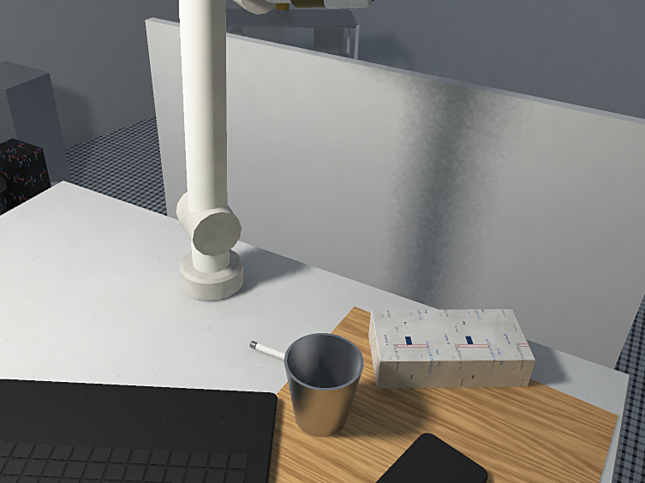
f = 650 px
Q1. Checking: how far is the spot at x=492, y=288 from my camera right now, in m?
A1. The image puts the spot at x=492, y=288 at a depth of 1.105 m.

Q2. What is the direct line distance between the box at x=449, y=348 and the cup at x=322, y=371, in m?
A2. The direct distance between the box at x=449, y=348 and the cup at x=322, y=371 works out to 0.145 m.

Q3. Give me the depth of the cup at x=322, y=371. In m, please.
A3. The camera sees the cup at x=322, y=371 at a depth of 0.699 m.

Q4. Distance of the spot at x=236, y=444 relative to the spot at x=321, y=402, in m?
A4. The Euclidean distance from the spot at x=321, y=402 to the spot at x=236, y=444 measures 0.098 m.

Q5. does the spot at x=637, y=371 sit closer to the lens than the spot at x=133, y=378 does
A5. No.

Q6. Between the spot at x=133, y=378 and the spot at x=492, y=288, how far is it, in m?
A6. The actual distance between the spot at x=492, y=288 and the spot at x=133, y=378 is close to 0.632 m.

